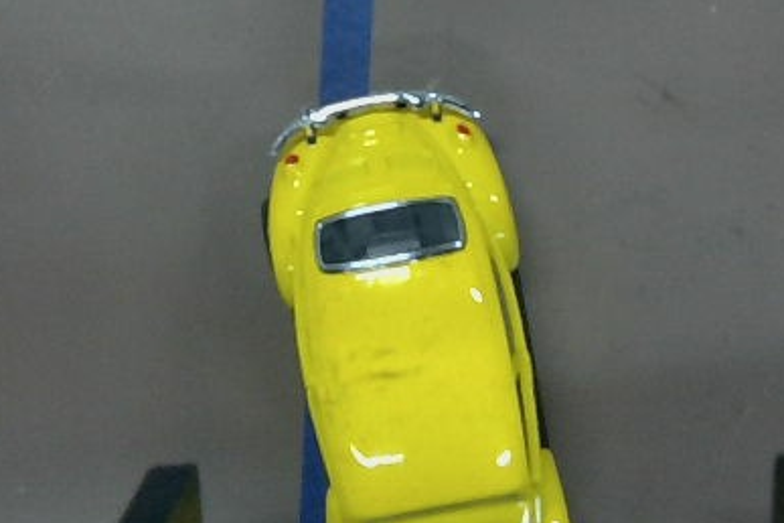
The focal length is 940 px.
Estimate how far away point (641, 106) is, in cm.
19.4
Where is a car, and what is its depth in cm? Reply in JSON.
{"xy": [392, 234], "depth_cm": 16.7}
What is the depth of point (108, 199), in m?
0.20
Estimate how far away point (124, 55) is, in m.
0.19
